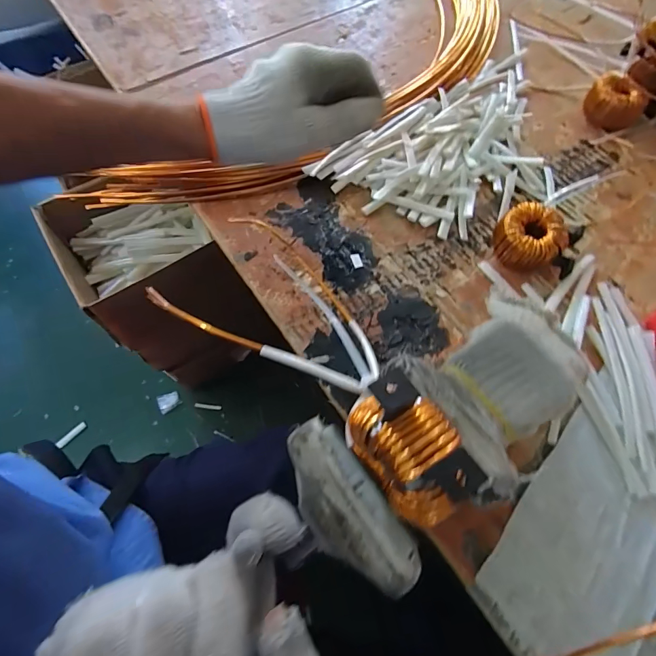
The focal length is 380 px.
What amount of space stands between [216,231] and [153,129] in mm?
183

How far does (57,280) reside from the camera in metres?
1.326

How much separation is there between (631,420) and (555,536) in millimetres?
136

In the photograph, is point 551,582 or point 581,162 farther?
point 581,162

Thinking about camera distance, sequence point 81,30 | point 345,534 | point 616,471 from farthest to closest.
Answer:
point 81,30 > point 616,471 > point 345,534

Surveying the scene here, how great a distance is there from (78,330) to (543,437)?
1.362 meters

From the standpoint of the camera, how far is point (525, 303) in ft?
1.125

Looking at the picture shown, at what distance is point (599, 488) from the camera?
34.2 cm

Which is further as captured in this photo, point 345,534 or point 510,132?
point 510,132

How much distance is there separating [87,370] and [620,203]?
139.9 centimetres

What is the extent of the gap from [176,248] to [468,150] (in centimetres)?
63.9

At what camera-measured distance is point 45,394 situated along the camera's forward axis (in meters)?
1.209

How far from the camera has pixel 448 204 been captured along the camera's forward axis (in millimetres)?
476

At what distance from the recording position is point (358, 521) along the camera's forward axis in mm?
222

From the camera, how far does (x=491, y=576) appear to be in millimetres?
318

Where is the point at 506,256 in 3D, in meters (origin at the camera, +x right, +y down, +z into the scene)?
(0.200, -0.080, 0.431)

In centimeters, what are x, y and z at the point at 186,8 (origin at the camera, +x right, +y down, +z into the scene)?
(-24.8, -55.9, 67.3)

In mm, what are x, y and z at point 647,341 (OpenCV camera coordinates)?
(326, 14, 392)

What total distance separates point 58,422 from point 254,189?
42.06 inches

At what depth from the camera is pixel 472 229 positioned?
471 millimetres

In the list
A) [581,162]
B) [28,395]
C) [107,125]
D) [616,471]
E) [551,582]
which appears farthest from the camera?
[28,395]

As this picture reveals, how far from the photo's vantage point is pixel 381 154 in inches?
19.20

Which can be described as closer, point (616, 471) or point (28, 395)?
point (616, 471)
